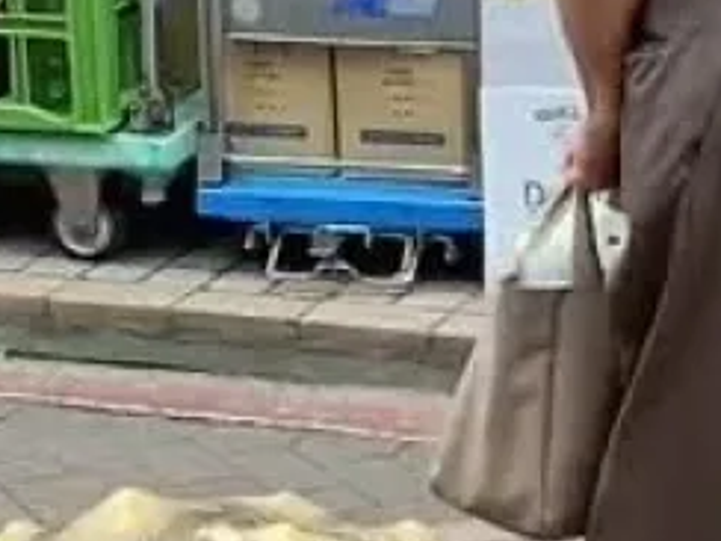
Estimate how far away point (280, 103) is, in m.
6.785
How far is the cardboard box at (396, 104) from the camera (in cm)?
671.5
